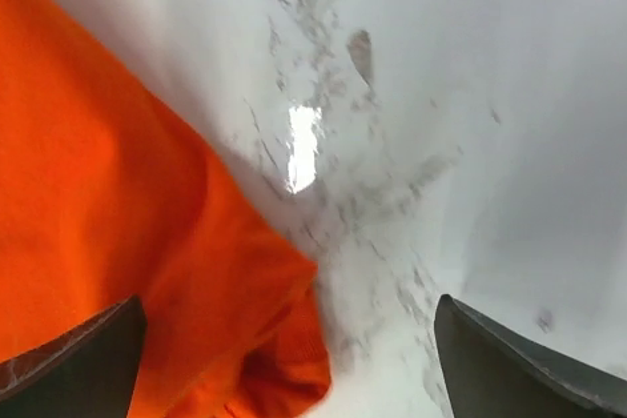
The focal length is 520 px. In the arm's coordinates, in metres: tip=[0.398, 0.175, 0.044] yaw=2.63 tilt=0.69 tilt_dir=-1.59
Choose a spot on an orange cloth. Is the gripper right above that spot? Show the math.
Orange cloth: pixel (44, 193)
Where the gripper would land: (308, 292)
Error right in the image ~ -0.085 m
Error up in the image ~ 0.030 m
Image right, in the arm's axes = (cos(yaw), sin(yaw)) = (cos(2.63), sin(2.63)) = (-0.872, 0.490)
Image up, in the arm's axes = (-sin(yaw), cos(yaw)) = (-0.490, -0.872)
Move = error right * image right + error up * image up = -0.085 * (-0.872, 0.490) + 0.030 * (-0.490, -0.872) = (0.059, -0.068) m
New position = tip + move = (0.398, 0.175) + (0.059, -0.068) = (0.457, 0.107) m
Distance to move = sqrt(0.059**2 + (-0.068)**2) = 0.090 m
Lined up (within 0.02 m)? 0.090 >= 0.02, so no
